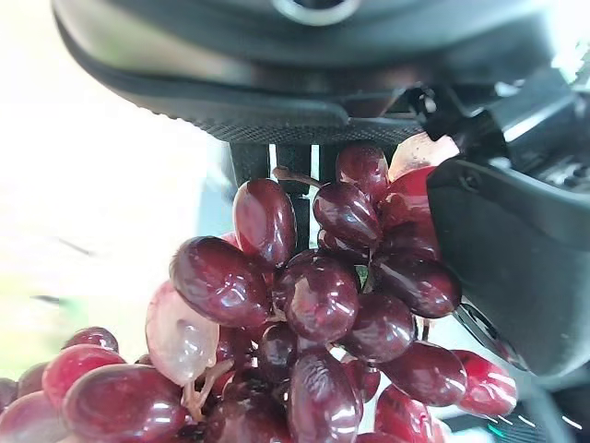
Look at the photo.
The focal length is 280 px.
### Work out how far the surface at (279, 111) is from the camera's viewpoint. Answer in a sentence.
Relative to the camera, the surface at (279, 111) sits at a depth of 55mm.

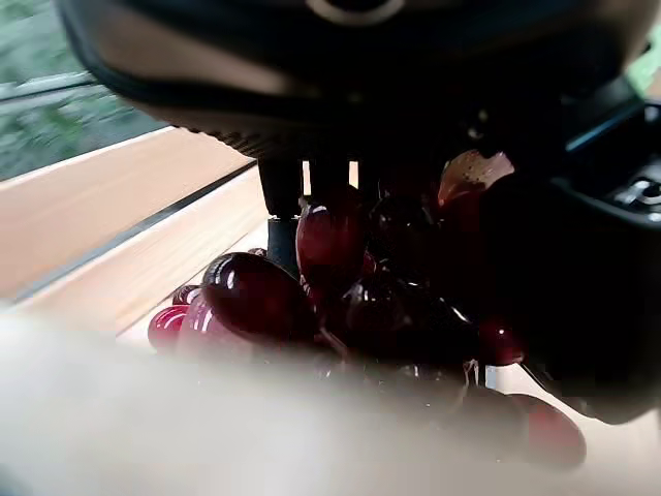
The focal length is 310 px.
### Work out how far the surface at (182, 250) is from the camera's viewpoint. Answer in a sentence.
Relative to the camera, the surface at (182, 250) sits at a depth of 305mm.

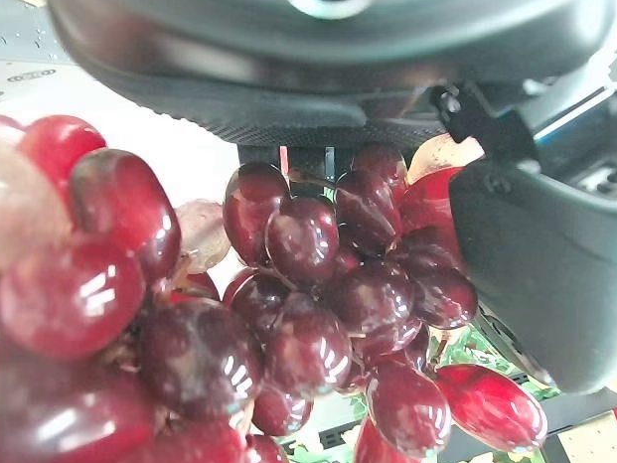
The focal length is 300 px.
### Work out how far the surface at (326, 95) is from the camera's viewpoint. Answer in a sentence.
Relative to the camera, the surface at (326, 95) sits at a depth of 45mm.

